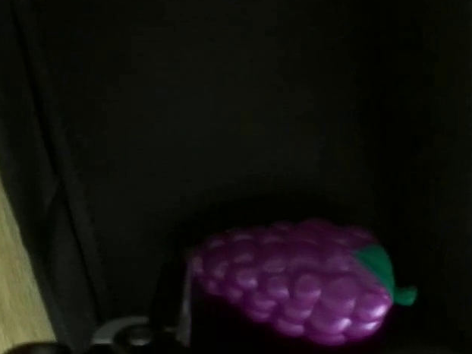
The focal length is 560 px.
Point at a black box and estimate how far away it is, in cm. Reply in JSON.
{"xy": [228, 83], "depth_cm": 21.1}
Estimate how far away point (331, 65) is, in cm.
21.7
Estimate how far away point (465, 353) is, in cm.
20.6
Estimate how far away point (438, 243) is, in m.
0.210
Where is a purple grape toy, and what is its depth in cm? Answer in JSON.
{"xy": [303, 273], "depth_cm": 19.5}
